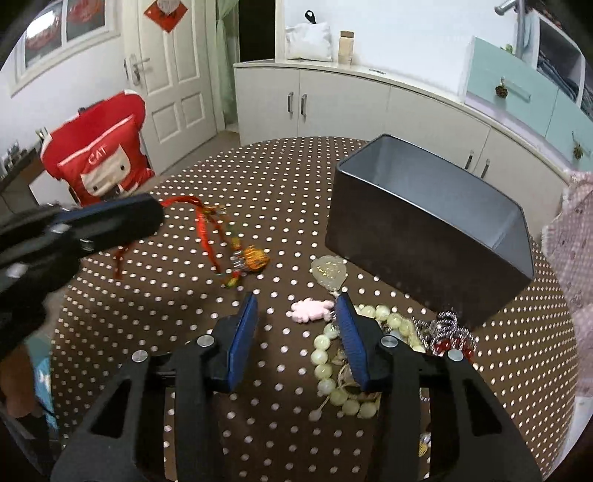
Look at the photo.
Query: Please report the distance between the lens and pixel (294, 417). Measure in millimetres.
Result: 97
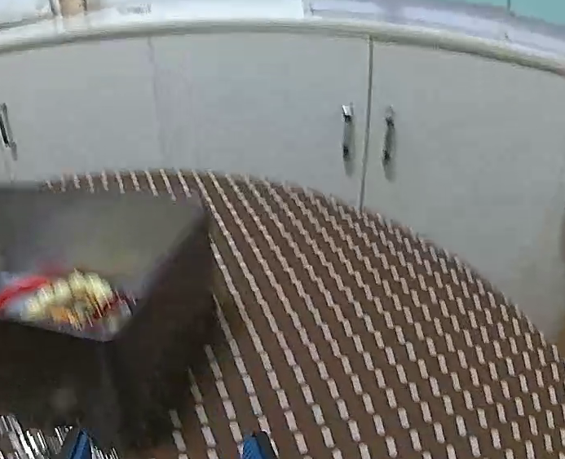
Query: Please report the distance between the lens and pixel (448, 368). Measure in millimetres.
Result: 227
